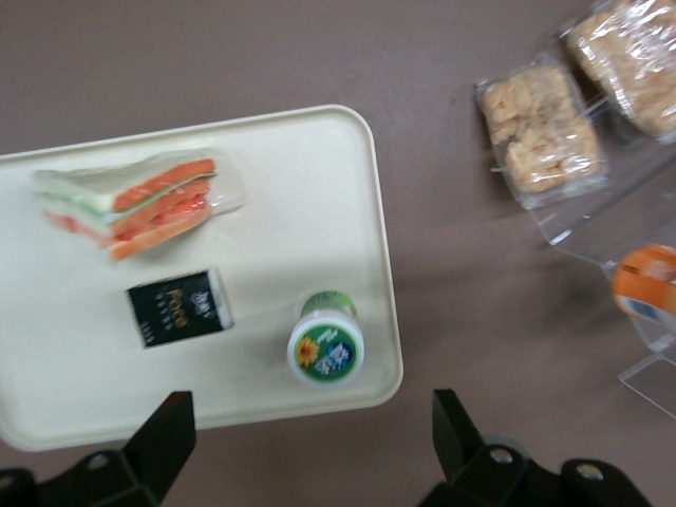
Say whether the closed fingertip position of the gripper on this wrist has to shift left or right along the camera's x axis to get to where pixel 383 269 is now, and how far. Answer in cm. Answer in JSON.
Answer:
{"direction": "right", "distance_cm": 4.6}

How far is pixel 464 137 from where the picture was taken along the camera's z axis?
346 mm

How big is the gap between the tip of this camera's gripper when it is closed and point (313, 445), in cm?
26.7

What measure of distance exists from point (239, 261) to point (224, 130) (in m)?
0.113

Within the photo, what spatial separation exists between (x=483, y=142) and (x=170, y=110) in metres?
0.267

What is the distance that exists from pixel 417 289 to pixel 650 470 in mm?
291

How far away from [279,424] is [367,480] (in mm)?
102

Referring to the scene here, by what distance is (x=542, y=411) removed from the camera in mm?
382

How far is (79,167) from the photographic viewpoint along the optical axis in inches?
13.62

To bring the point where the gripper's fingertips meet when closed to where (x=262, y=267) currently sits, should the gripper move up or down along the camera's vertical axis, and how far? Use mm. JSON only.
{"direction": "up", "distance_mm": 41}

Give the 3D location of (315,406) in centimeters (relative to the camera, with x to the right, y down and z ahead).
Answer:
(-2.6, 14.2, 38.0)

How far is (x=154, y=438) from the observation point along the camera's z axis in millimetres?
109

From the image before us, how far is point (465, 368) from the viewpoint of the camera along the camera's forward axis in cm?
37.6

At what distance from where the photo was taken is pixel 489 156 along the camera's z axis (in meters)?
0.348

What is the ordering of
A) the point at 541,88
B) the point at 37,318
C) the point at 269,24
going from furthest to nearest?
the point at 37,318 > the point at 269,24 > the point at 541,88

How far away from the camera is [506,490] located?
0.083 m

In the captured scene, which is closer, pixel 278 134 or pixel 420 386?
pixel 278 134

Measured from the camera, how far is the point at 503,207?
354 mm

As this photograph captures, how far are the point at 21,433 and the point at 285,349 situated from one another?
268 mm

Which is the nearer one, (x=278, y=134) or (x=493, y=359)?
(x=278, y=134)

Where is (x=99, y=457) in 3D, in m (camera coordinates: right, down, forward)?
(-0.058, 0.049, 0.096)

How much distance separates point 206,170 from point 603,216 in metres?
0.344

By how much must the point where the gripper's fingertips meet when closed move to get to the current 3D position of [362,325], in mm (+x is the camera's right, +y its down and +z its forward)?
(28, 11, 213)

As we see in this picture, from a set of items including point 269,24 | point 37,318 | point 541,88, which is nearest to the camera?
point 541,88

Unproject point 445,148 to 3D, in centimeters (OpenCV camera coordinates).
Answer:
(8.8, -9.0, 34.7)

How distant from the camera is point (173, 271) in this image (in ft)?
1.188

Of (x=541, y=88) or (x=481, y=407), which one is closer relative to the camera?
(x=541, y=88)
